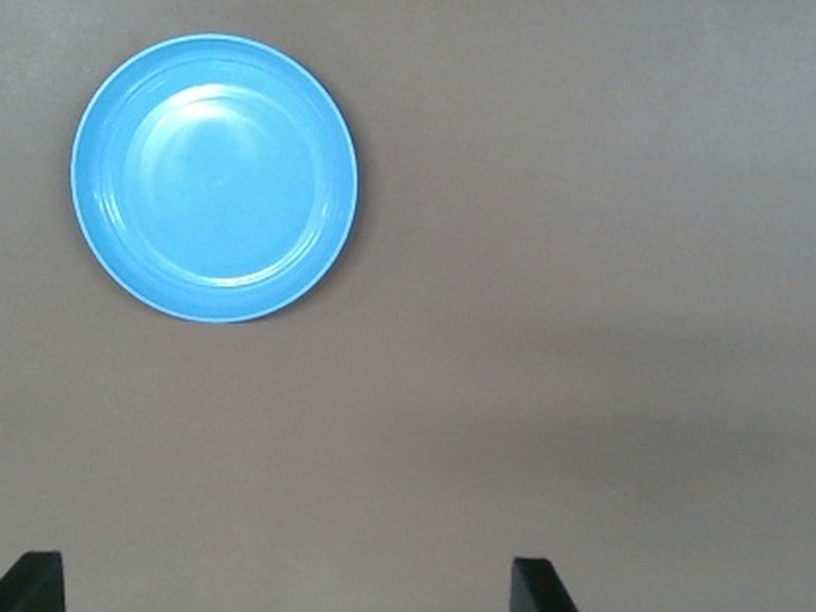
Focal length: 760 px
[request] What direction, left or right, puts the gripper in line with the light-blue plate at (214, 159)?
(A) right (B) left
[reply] (B)
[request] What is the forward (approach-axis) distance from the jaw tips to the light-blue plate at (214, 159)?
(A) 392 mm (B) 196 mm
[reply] (A)
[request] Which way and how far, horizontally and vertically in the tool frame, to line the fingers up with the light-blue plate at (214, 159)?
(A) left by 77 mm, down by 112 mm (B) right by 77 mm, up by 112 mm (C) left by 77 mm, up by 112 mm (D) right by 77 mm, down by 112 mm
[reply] (C)
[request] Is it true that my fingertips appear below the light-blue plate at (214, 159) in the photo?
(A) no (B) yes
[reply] (B)
